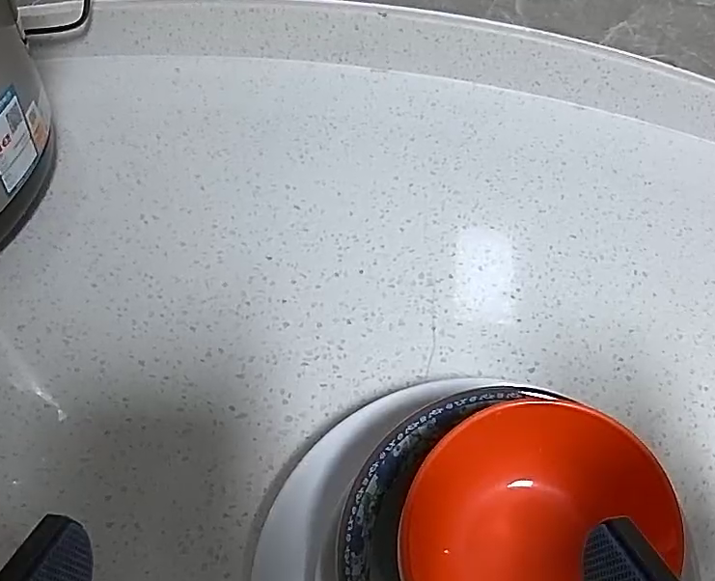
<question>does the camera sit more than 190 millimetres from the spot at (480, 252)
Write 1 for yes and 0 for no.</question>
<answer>1</answer>
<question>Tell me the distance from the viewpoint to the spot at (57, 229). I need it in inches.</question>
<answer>About 13.7 inches.</answer>
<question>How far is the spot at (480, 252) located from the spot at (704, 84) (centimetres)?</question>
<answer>My estimate is 28.5 centimetres.</answer>
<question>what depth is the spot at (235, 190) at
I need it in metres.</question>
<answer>Its depth is about 0.374 metres.</answer>
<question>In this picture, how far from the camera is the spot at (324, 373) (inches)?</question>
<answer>The camera is 11.8 inches from the spot at (324, 373).</answer>
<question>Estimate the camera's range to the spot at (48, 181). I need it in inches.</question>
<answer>It's roughly 14.8 inches from the lens.</answer>
